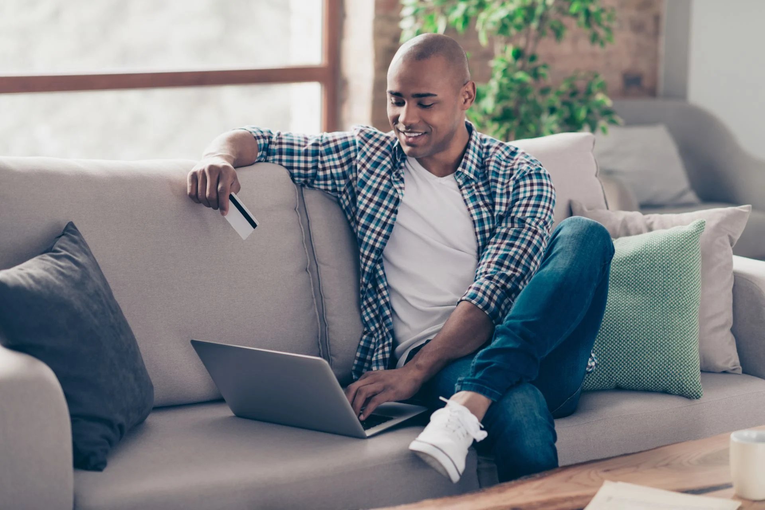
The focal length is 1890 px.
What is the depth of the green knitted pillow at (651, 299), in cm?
383.2
